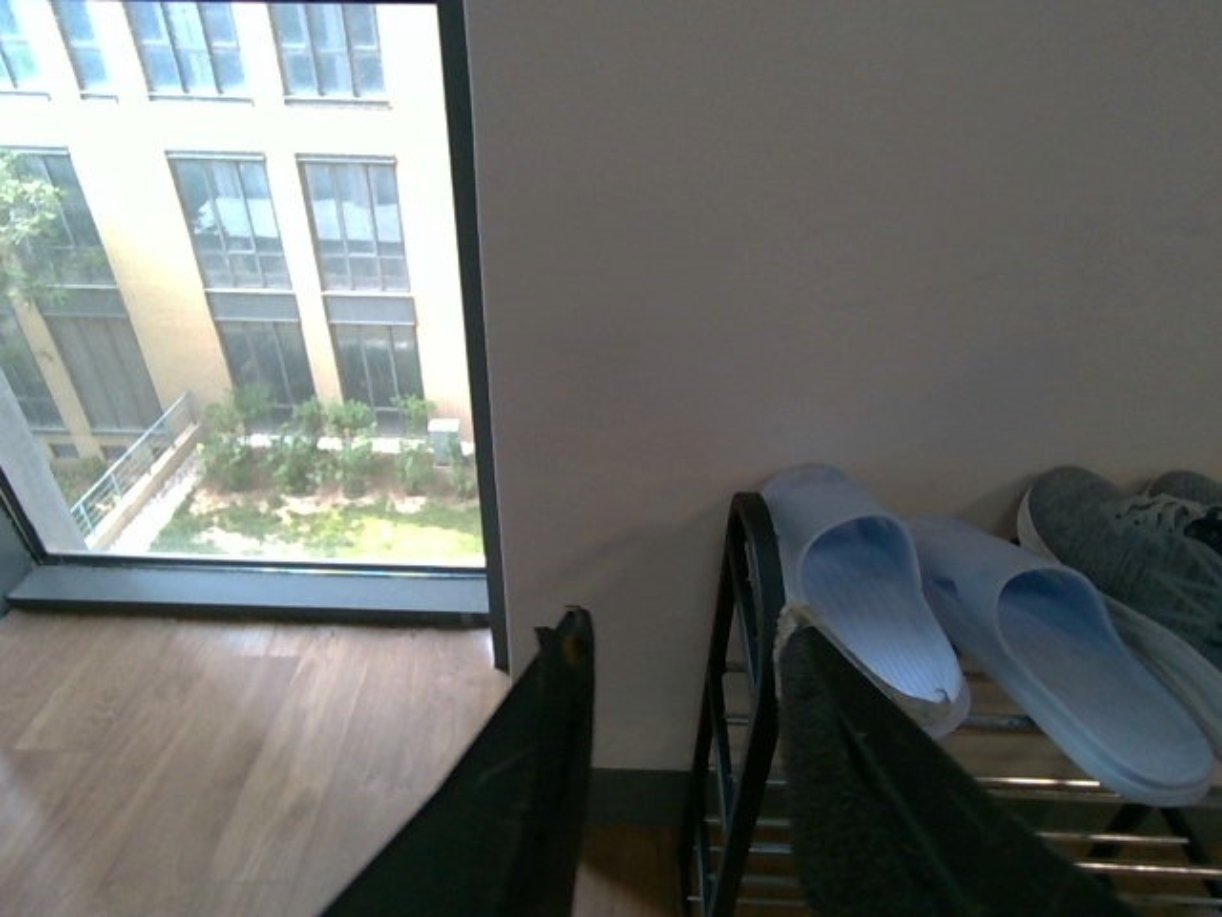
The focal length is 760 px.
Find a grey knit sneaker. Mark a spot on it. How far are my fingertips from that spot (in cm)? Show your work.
Where the fingertips would meet: at (677, 629), depth ~ 10.2 cm
Grey knit sneaker: at (1138, 545), depth ~ 52.4 cm
Forward = object depth - fingertip depth = 52.4 - 10.2 = 42.2 cm
Right of the fingertips ~ 35.8 cm
Down from the fingertips ~ 3.2 cm
Total distance = sqrt(forward**2 + right**2 + down**2) = sqrt(42.2**2 + 35.8**2 + 3.2**2) = 55.4 cm
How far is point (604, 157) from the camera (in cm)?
46.7
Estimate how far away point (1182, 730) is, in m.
0.433
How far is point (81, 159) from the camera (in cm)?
84.1
